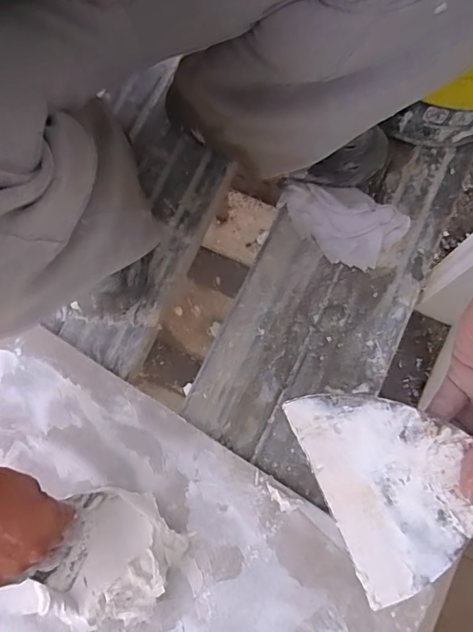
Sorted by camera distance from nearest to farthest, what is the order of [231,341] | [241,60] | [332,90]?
[332,90], [241,60], [231,341]

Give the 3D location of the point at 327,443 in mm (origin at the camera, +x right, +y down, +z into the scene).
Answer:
(61, 85, 327)

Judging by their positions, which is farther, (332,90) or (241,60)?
(241,60)

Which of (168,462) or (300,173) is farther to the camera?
(300,173)

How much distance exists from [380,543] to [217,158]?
0.506m

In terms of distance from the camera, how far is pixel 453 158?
2.189 feet

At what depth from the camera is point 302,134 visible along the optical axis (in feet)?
1.635

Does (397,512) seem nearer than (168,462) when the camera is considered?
Yes

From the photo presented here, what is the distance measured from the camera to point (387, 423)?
0.311 metres

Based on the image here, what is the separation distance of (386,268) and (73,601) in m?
0.514

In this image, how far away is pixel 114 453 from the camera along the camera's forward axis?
0.560 m

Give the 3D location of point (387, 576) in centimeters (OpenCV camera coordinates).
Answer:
(9.8, 16.8, 31.6)

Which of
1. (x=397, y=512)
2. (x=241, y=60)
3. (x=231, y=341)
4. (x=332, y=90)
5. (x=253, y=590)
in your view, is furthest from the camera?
(x=231, y=341)

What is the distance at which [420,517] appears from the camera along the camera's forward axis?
30.7cm

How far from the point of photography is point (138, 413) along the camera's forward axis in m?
0.572

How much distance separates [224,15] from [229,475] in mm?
442

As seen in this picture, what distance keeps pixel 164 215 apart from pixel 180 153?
0.300 ft

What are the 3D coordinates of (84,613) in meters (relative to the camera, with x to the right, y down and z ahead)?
(-0.149, 0.293, 0.490)

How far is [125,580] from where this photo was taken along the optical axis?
1.619 ft

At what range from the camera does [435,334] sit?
2.216 meters

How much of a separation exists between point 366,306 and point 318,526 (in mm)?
264

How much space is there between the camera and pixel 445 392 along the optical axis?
318 millimetres

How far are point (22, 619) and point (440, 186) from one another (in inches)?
27.80
